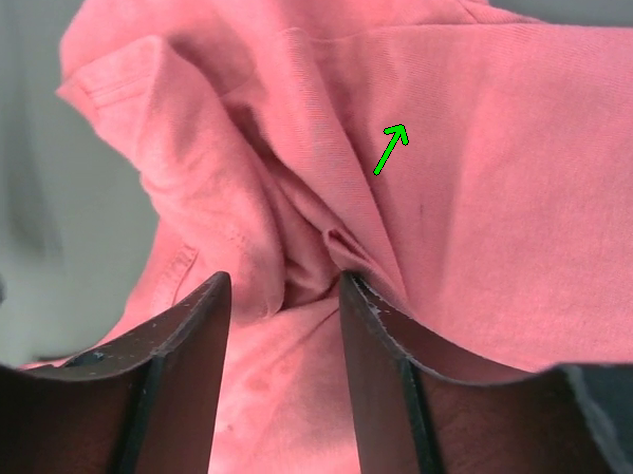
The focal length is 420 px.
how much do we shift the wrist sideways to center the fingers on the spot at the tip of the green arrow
Roughly 4.0 cm right.
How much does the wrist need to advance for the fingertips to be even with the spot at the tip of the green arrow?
Something like 3.5 cm.
